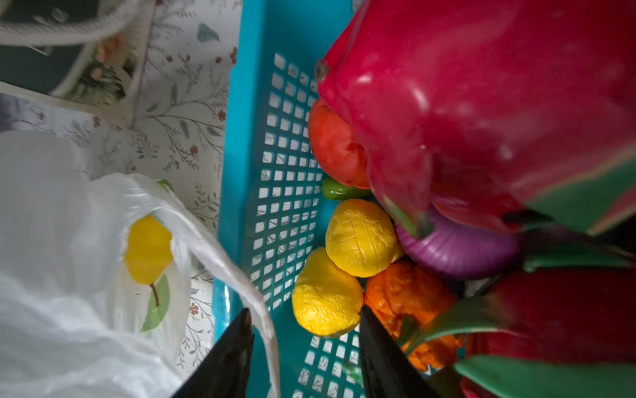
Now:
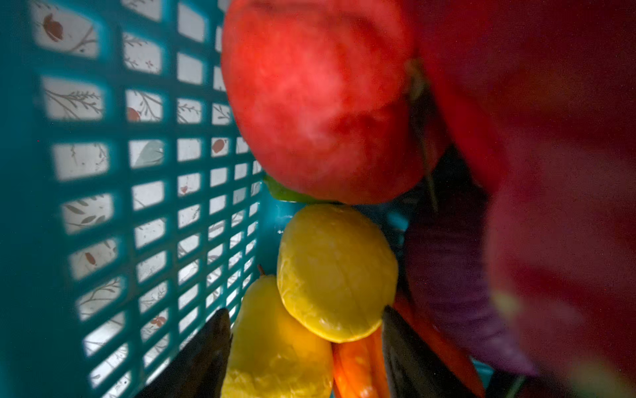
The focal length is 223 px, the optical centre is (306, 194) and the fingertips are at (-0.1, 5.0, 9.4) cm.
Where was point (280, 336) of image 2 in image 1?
[329, 271]
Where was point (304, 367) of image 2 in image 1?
[343, 286]
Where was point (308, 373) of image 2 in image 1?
[346, 289]
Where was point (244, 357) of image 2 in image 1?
[308, 278]
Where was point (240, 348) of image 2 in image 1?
[306, 275]
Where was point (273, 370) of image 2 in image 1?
[326, 284]
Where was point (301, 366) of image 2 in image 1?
[341, 285]
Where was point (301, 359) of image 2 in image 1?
[341, 282]
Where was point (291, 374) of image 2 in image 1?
[336, 287]
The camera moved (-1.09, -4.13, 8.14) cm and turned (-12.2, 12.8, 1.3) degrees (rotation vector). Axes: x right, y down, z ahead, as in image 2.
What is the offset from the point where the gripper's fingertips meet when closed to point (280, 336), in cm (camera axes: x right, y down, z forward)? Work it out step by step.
In image 1: (329, 271)
Lens distortion: small
Corrected for the turn = (329, 271) rotated by (12.2, -12.8, -1.3) degrees = (280, 221)
Shift in y = 221 - 336 = -115 px
Pixels from centre = 221 - 194 = 27 px
Depth = (focal length * move down - pixels from centre * move ahead) / shift = (223 * (-4.13) - 27 * 8.14) / (-115) = (-920.99 - 219.78) / (-115) = -1140.77 / (-115) = 9.9 cm
Right of the camera ≈ -1.2 cm
Down from the camera ≈ 5.9 cm
From the fingertips = (right, down, depth) - fingertips = (-1.2, 5.9, 9.9) - (-0.1, 5.0, 9.4) = (-1.1, 0.9, 0.5) cm
If I closed now, would that point be between the fingertips? yes
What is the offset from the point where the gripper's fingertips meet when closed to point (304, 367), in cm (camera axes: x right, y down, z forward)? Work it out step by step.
In image 1: (343, 286)
Lens distortion: small
Corrected for the turn = (343, 286) rotated by (12.2, -12.8, -1.3) degrees = (293, 233)
Shift in y = 233 - 367 = -134 px
Pixels from centre = 233 - 194 = 39 px
Depth = (focal length * move down - pixels from centre * move ahead) / shift = (223 * (-4.13) - 39 * 8.14) / (-134) = (-920.99 - 317.46) / (-134) = -1238.45 / (-134) = 9.2 cm
Right of the camera ≈ -0.1 cm
Down from the camera ≈ 6.8 cm
From the fingertips = (right, down, depth) - fingertips = (-0.1, 6.8, 9.2) - (-0.1, 5.0, 9.4) = (0.0, 1.8, -0.2) cm
If I closed now, would that point be between the fingertips? maybe
